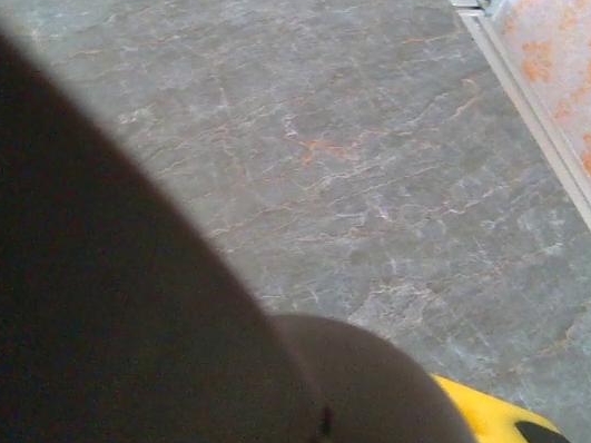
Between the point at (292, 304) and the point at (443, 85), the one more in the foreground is the point at (292, 304).
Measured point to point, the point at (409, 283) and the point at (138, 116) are 24.6 centimetres apart.
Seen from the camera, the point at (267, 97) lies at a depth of 37.4 centimetres.
